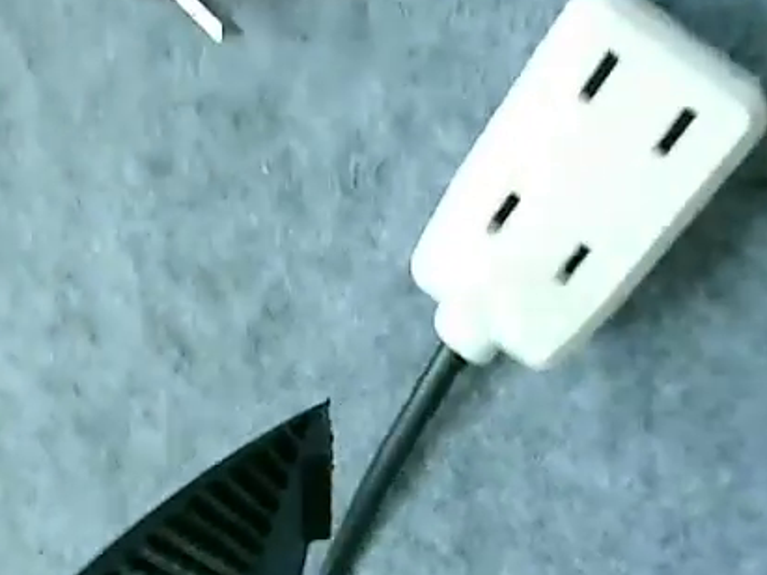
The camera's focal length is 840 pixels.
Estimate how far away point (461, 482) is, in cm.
16.0
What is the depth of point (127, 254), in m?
0.170
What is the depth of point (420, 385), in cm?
15.1
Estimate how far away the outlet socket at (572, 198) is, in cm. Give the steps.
Real size ~ 5.7 cm
Endpoints: (460, 356), (690, 34)
Apparent size = sqrt((690 - 460)**2 + (356 - 34)**2) = 396 px
Depth = focal length * real size / apparent size = 840 * 5.7 / 396 = 12.1 cm
